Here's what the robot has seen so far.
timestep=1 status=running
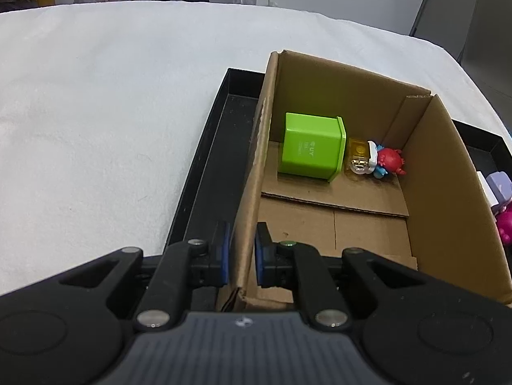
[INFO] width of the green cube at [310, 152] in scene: 0.049 m
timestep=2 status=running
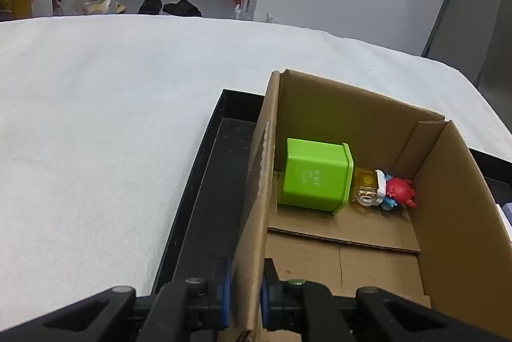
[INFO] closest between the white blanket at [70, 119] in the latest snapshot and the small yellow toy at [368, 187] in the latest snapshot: The small yellow toy
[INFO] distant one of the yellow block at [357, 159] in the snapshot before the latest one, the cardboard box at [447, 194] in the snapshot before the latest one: The yellow block
